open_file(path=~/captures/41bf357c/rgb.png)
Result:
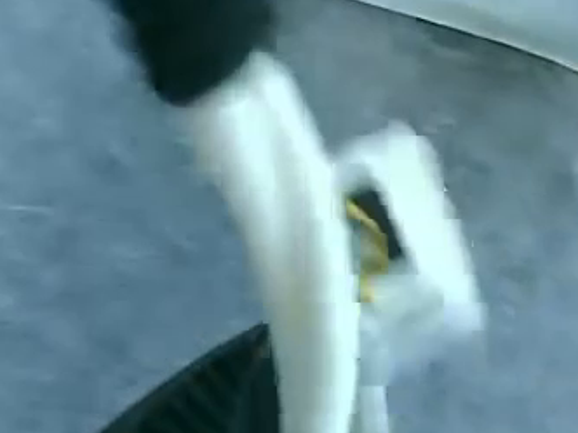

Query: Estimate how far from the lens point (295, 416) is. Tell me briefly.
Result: Around 10 cm.
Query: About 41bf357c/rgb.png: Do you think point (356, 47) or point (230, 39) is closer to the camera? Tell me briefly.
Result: Should be point (230, 39).
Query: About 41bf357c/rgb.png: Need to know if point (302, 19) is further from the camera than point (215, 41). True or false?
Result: true
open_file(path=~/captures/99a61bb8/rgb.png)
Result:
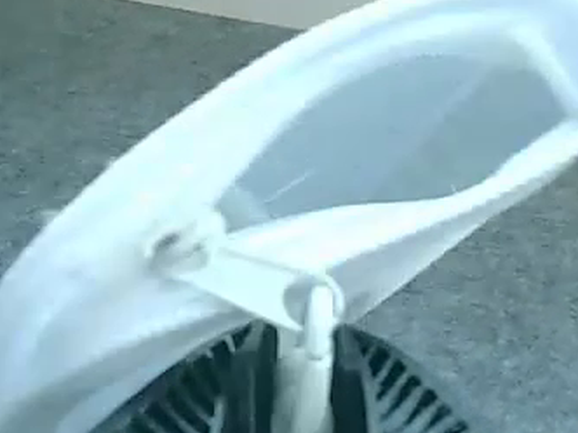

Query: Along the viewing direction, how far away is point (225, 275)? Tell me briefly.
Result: About 13 cm from the camera.
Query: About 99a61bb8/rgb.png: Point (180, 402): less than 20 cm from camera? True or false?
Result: true
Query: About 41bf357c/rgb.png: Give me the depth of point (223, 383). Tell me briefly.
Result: 11 cm.
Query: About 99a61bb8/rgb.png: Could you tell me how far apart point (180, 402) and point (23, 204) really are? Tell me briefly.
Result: Straight line: 31 cm.
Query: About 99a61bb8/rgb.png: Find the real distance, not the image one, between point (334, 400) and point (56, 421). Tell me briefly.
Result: Around 5 cm, point to point.
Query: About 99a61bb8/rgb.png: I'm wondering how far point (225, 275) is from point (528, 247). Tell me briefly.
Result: 27 cm
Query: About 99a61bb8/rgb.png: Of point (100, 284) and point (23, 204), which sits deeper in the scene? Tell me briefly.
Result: Probably point (23, 204).
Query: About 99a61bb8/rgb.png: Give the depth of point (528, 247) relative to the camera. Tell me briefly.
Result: About 37 cm.
